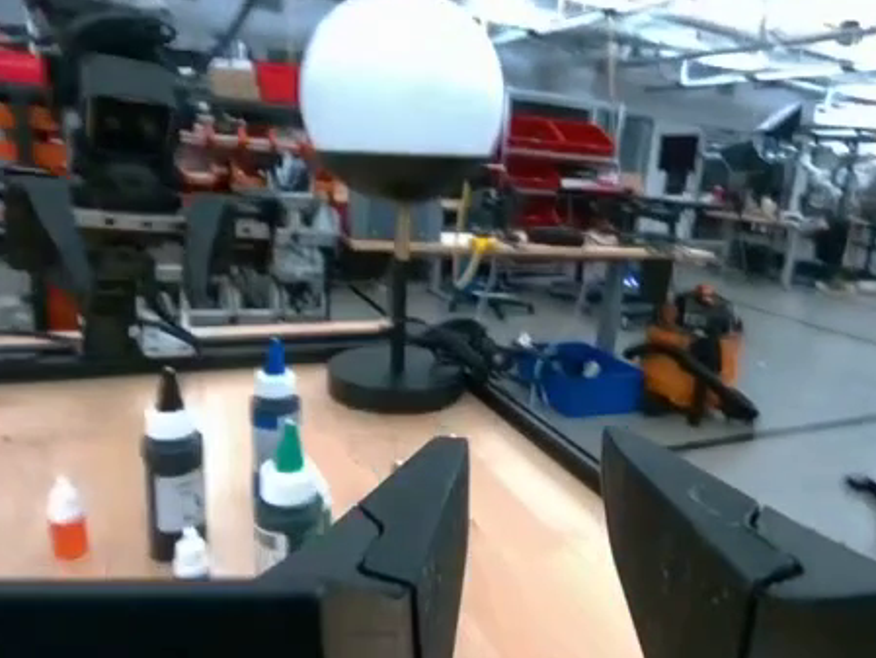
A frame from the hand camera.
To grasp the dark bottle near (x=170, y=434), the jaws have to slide left.
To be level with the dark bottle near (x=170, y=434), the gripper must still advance 237 mm.
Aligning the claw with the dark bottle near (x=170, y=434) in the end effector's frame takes 194 mm left and 127 mm down.
